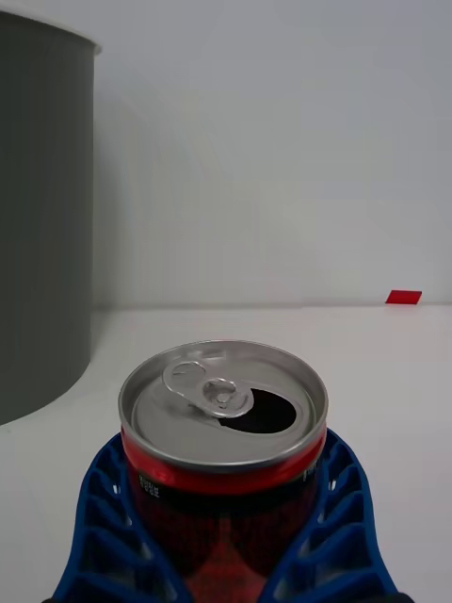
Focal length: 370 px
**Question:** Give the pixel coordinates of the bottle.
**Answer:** No bottle visible

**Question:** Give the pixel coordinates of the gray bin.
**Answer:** column 42, row 218

